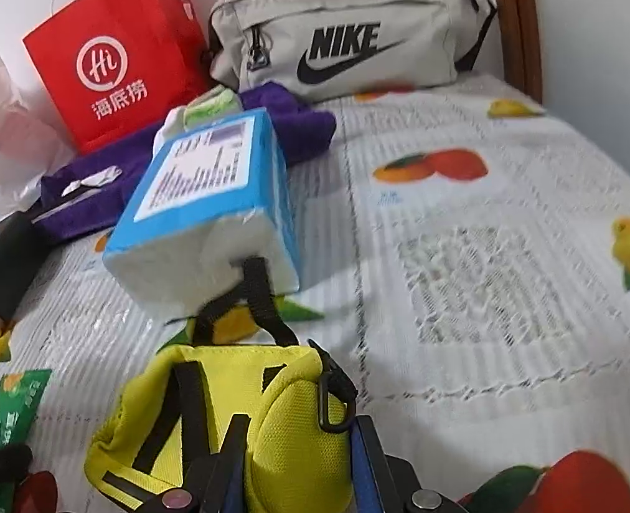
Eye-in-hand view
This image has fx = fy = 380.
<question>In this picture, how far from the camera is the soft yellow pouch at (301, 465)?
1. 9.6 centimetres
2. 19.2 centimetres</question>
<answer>1</answer>
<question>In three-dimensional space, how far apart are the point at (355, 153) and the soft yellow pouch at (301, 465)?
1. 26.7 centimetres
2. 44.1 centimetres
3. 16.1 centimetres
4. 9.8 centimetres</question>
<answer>1</answer>
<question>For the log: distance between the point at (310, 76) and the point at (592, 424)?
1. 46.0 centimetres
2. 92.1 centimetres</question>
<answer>1</answer>
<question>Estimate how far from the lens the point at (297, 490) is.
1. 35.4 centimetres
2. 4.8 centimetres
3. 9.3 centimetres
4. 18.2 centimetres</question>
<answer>3</answer>
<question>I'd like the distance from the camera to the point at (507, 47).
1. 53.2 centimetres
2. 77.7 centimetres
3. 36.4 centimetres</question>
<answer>1</answer>
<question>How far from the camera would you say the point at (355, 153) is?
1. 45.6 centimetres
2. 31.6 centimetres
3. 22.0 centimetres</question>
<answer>2</answer>
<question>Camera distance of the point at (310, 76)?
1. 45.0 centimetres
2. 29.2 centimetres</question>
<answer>1</answer>
